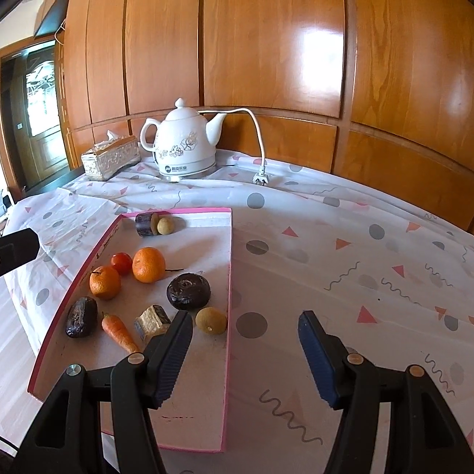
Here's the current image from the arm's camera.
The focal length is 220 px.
Operator: Rotate this picture by 180°. Which side is the red tomato near (121, 260) on relative to the yellow fruit near (210, 319), left or right?
Robot: right
Operator: If the yellow fruit near (210, 319) were spun around to face directly toward the red tomato near (121, 260), which side of the picture would it be facing, right or left?
Robot: left
